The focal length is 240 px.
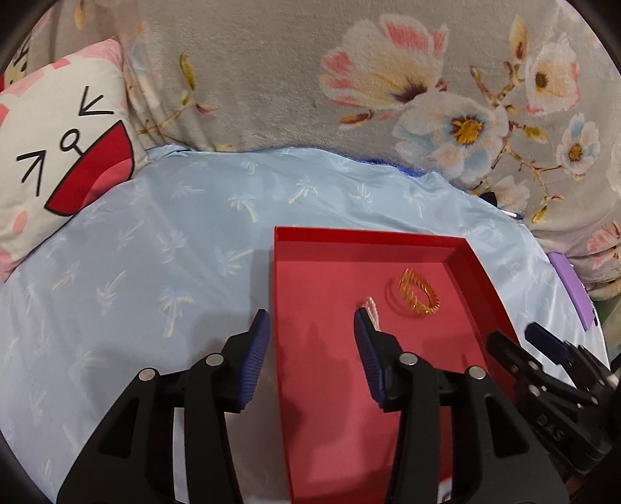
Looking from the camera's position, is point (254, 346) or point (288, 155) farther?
point (288, 155)

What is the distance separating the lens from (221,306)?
0.683 feet

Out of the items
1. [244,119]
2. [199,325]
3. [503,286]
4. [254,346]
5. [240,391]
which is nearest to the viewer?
[240,391]

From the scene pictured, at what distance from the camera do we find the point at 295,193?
12.70 inches

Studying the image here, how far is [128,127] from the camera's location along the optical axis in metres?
0.282

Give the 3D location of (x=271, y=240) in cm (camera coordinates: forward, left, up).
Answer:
(27.2, 4.5, 1.3)

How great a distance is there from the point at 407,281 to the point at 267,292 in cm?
15.8

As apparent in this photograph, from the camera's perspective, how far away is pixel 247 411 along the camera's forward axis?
0.148m

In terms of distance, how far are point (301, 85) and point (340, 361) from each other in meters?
0.365

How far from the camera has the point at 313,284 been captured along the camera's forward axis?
0.240 m

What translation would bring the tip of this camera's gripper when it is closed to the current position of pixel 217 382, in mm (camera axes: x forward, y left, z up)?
(-63, 31, -9)

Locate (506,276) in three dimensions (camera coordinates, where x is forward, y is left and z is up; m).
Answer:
(0.287, -0.314, -0.039)

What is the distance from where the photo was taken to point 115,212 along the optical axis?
0.835 ft

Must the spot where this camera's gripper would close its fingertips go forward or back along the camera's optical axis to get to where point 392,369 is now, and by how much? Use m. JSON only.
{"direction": "back", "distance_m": 0.057}

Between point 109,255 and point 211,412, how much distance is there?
274 mm

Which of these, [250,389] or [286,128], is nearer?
[250,389]

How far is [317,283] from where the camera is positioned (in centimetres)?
24.2

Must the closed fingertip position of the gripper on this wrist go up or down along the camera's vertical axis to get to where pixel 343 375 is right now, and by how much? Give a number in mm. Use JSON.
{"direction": "down", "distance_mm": 70}

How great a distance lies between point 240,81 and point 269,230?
0.808ft

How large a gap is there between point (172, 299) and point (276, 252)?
0.376 feet

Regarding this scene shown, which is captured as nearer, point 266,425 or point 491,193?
point 266,425

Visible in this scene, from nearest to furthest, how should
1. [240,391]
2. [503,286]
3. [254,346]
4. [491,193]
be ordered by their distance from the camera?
[240,391], [254,346], [503,286], [491,193]

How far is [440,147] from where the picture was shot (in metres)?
0.352

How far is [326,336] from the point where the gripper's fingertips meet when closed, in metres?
0.085

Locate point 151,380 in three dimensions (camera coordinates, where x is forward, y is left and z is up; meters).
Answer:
(0.060, 0.055, -0.045)

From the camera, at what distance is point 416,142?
14.07 inches

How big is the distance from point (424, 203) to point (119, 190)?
1.559ft
